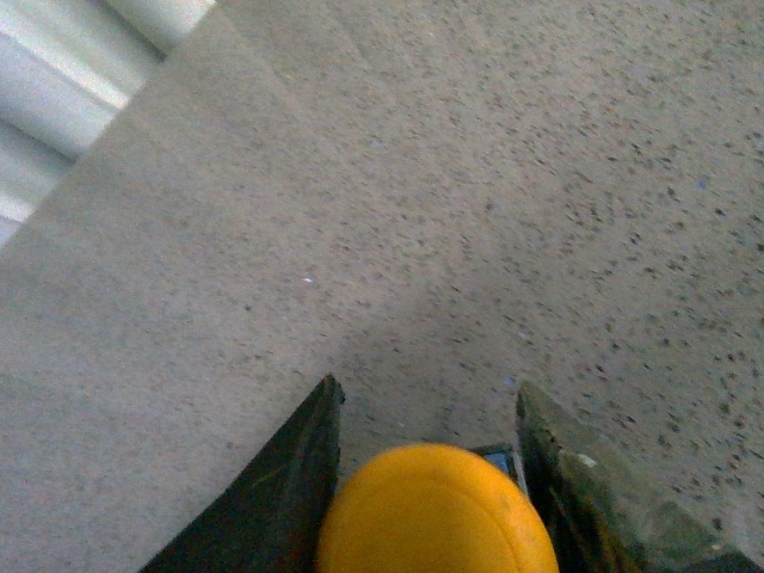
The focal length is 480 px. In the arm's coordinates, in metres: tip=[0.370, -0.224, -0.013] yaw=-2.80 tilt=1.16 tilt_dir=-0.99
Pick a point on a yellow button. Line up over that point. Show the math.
Yellow button: at (436, 511)
Going straight down, the gripper lands at: (495, 452)
Gap right in the picture ≈ 0.011 m (measured in the arm's xy plane; from this camera angle, the point appears left of the landing spot)
Gap up in the picture ≈ -0.027 m
Picture right, in the arm's axes = (cos(yaw), sin(yaw)) = (cos(-2.80), sin(-2.80)) = (-0.942, -0.335)
Picture up, in the arm's axes = (-sin(yaw), cos(yaw)) = (0.335, -0.942)
Move = gap right × picture right + gap up × picture up = 0.011 × (-0.942, -0.335) + (-0.027) × (0.335, -0.942) = (-0.019, 0.022) m
Target = tip + move = (0.370, -0.224) + (-0.019, 0.022) = (0.351, -0.202) m
Distance to move = √((-0.019)² + 0.022²) = 0.029 m
Already lined up (within 0.02 m)? 0.029 ≥ 0.02, so no
